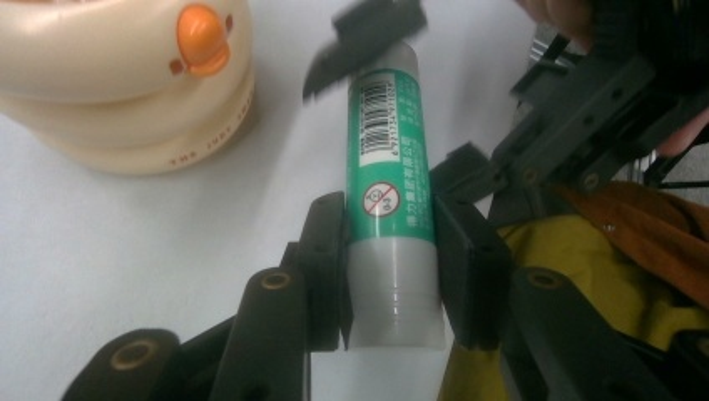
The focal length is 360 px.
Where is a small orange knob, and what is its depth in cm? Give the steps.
Position in the image: (203, 44)
Opposite edges: (178, 43), (226, 36)
Span in pixels = √((226 − 178)² + (43 − 36)²) = 49 px
Real span ≈ 1.4 cm
Distance = focal length × real span ÷ span in pixels = 360 × 1.4 ÷ 49 = 10.3 cm
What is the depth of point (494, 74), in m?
0.24
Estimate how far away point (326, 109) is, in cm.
20.9
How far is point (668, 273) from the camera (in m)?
0.28
